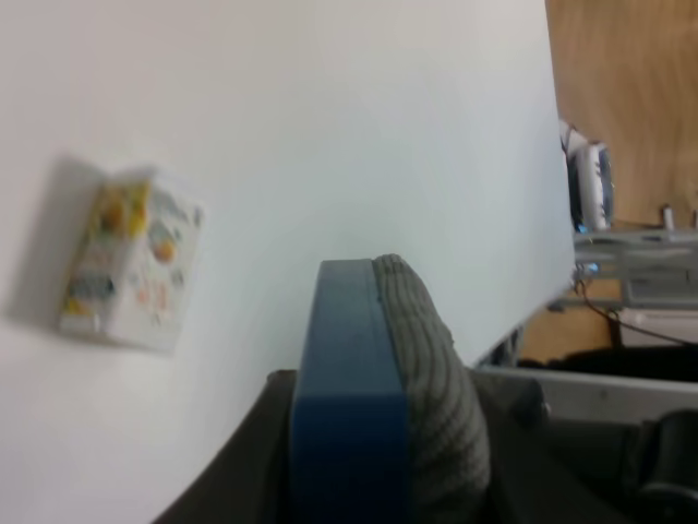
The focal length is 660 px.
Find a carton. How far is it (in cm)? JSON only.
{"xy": [129, 268], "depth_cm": 29.6}
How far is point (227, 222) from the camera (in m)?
0.393
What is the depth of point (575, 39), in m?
3.474
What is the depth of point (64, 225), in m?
0.314
